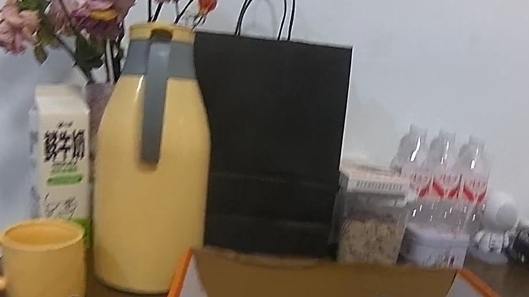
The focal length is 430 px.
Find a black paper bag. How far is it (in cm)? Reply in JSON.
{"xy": [272, 149], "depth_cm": 61.6}
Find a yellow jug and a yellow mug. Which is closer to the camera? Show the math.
Yellow jug: pixel (153, 178), depth ~ 46.8 cm
Yellow mug: pixel (40, 265), depth ~ 40.9 cm
Depths: 40.9 < 46.8
Answer: yellow mug
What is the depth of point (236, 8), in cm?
67.3
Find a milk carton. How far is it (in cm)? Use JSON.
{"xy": [61, 160], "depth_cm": 55.1}
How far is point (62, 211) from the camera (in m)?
0.569
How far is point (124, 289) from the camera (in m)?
0.498
